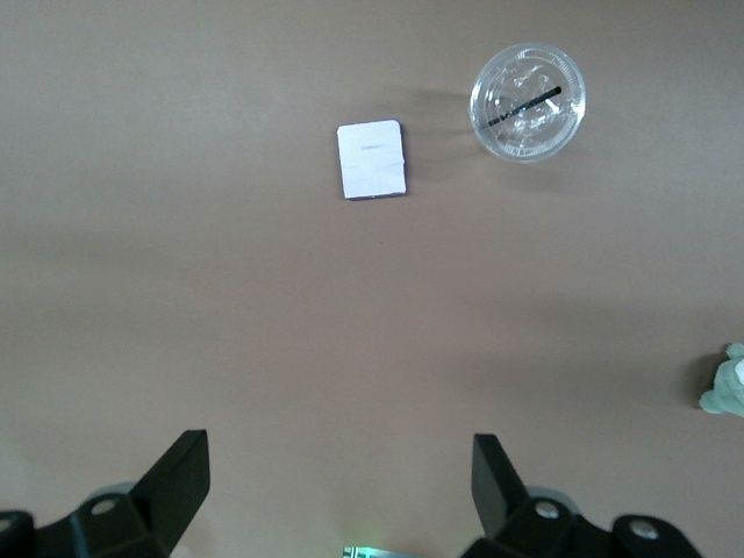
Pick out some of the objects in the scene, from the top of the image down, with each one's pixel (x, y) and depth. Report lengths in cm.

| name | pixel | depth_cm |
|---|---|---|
| clear plastic cup | [528, 101] | 39.1 |
| white box | [372, 161] | 54.6 |

